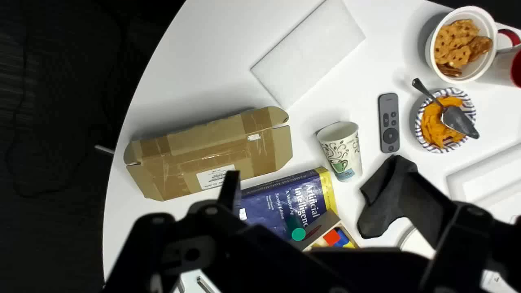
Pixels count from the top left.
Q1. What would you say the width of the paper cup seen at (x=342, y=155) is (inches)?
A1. Maybe 2.9 in.

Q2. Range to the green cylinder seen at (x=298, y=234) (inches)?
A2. The depth is 25.2 in.

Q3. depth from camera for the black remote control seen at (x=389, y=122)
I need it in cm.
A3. The depth is 69.0 cm.

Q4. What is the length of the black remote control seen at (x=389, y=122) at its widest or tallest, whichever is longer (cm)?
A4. It measures roughly 14.1 cm.

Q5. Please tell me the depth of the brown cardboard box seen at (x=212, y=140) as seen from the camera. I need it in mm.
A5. The camera is 546 mm from the brown cardboard box seen at (x=212, y=140).

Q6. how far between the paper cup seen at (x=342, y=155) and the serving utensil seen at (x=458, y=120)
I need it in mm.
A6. Looks like 297 mm.

